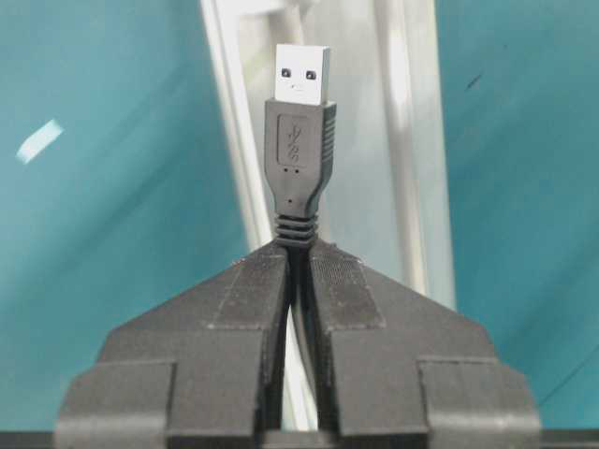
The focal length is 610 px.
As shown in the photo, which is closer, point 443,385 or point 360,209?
point 443,385

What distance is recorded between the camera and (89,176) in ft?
0.578

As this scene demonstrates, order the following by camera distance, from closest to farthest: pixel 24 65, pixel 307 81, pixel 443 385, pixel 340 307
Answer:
pixel 443 385 → pixel 340 307 → pixel 307 81 → pixel 24 65

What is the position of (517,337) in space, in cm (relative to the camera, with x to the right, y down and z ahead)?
(9.0, 4.2, 24.7)

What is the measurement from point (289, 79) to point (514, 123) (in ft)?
0.347

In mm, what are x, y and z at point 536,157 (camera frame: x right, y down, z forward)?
(87, -27, 219)

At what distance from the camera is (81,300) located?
0.616ft

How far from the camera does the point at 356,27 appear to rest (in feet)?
0.607

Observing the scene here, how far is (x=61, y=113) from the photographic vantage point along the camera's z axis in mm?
168

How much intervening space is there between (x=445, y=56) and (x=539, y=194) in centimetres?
6.7

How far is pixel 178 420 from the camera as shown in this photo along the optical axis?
2.68 inches

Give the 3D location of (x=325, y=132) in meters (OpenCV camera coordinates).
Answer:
(0.007, -0.023, 0.141)

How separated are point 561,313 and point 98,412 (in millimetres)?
224

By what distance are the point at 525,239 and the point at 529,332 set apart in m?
0.043

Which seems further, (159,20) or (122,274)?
(122,274)

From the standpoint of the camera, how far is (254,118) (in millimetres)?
180

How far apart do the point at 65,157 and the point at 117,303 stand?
1.91 inches

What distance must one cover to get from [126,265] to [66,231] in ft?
0.067

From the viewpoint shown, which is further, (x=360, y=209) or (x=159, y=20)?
(x=360, y=209)

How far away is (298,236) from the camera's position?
14.8 cm

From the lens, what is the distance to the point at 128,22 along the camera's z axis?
0.165m

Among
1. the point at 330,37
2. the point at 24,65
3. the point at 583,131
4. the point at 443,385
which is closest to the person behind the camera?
the point at 443,385

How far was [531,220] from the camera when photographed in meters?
0.228
